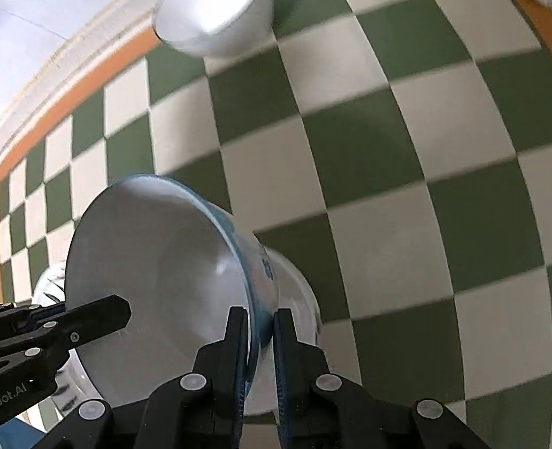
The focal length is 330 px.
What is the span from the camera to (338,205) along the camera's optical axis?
0.23m

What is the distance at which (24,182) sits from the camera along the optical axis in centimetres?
42.2

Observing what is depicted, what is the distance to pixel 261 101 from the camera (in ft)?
0.86

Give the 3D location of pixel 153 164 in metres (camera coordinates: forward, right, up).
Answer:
(0.302, -0.117, 0.058)

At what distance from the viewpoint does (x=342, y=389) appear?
72 mm

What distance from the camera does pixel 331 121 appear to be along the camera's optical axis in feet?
0.78

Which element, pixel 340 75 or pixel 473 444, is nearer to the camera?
pixel 473 444

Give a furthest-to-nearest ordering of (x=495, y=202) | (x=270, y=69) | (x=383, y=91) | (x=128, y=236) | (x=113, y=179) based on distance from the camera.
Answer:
1. (x=113, y=179)
2. (x=270, y=69)
3. (x=383, y=91)
4. (x=495, y=202)
5. (x=128, y=236)

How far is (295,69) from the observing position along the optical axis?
25.2 cm

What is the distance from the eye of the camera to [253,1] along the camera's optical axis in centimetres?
21.0

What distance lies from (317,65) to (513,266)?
20.9 cm

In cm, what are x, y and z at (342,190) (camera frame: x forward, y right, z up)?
(23.1, 4.7, 2.4)

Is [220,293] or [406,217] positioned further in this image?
[406,217]

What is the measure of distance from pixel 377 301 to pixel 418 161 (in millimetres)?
99

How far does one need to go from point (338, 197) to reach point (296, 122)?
0.07 m

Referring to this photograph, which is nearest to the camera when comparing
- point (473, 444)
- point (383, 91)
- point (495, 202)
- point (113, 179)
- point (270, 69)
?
point (473, 444)

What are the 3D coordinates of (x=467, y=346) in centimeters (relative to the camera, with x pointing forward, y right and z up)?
(18.7, 13.1, -8.1)

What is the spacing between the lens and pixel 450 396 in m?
0.19

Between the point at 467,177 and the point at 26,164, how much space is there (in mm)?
588

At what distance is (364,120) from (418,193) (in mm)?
65

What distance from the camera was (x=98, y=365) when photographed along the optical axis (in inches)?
5.61

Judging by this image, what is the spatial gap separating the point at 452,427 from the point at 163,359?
0.15m

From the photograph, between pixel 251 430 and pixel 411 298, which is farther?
pixel 251 430
